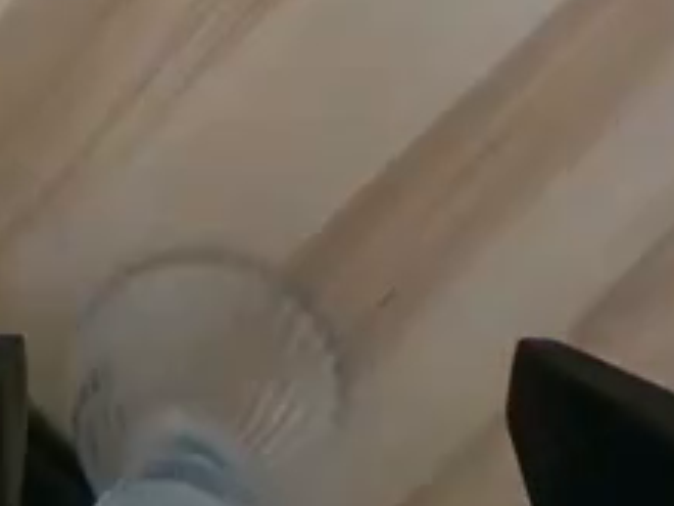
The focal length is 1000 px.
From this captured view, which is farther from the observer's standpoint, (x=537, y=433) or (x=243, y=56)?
(x=243, y=56)

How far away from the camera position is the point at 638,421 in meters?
0.088

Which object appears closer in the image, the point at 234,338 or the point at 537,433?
the point at 537,433

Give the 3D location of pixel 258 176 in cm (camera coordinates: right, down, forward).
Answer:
(-2.0, -1.9, 24.7)

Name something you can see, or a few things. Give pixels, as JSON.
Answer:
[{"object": "small clear ribbed glass holder", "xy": [182, 473]}]

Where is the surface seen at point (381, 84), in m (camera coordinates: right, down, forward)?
(0.010, -0.041, 0.241)

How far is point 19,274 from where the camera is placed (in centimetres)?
25.4

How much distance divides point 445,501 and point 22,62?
16.1 cm

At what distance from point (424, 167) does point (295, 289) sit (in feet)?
0.148

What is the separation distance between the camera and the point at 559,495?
0.101 meters

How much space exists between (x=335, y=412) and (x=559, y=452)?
0.559 feet

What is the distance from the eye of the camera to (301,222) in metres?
0.251

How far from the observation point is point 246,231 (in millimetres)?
252

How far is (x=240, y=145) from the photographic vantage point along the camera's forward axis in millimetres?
244

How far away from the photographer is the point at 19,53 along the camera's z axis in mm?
235

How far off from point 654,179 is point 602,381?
0.536 feet

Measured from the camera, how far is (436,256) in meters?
0.255
